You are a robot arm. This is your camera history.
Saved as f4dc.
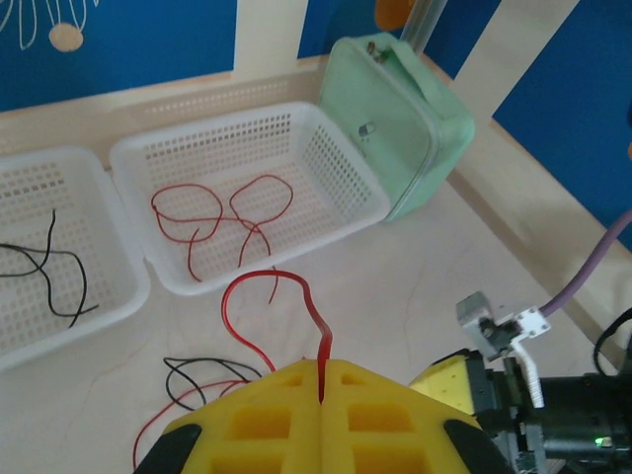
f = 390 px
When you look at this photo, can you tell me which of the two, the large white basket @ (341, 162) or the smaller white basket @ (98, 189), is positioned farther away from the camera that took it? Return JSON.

{"value": "large white basket"}

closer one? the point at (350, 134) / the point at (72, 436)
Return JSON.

{"value": "point at (72, 436)"}

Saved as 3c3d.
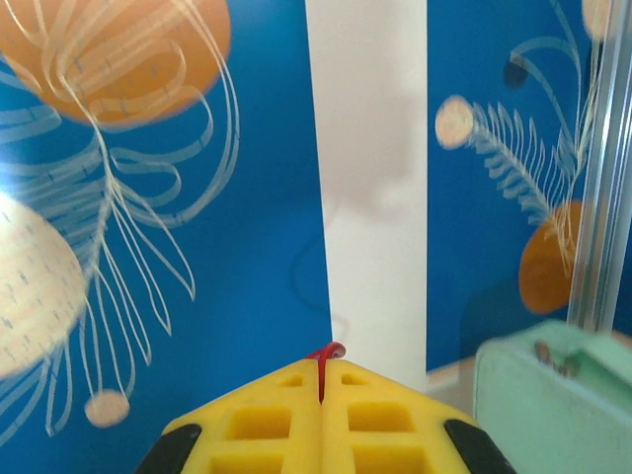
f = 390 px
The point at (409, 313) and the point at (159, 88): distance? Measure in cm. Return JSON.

{"value_cm": 34.9}

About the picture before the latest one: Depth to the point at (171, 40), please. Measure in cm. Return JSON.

{"value_cm": 54.6}

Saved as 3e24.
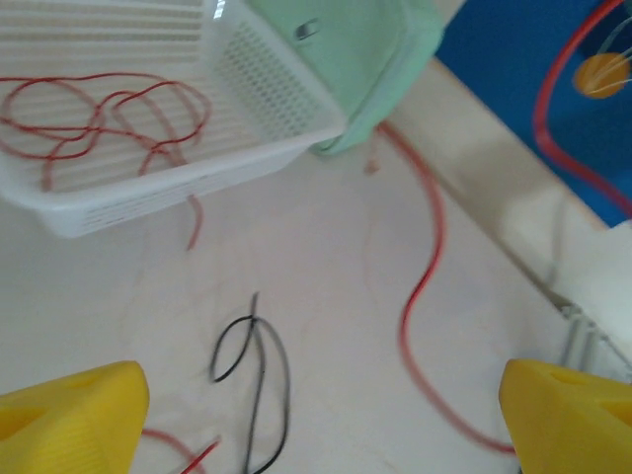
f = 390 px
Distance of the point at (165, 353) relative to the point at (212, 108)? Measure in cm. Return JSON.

{"value_cm": 32.5}

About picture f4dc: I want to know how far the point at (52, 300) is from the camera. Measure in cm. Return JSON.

{"value_cm": 50.1}

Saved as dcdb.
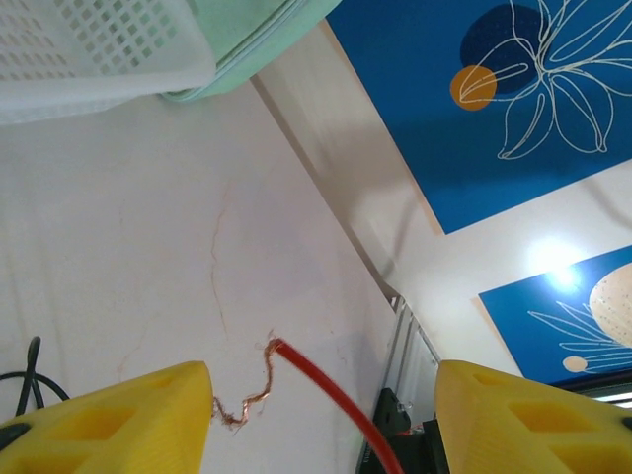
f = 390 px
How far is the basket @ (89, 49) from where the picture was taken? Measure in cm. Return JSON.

{"value_cm": 32.5}

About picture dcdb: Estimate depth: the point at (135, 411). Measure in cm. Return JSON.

{"value_cm": 7.0}

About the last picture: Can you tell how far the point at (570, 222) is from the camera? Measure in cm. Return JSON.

{"value_cm": 57.5}

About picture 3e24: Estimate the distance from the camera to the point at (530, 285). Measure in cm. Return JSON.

{"value_cm": 64.1}

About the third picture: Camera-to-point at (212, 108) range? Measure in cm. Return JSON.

{"value_cm": 50.8}

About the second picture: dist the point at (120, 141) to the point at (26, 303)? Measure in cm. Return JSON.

{"value_cm": 15.1}

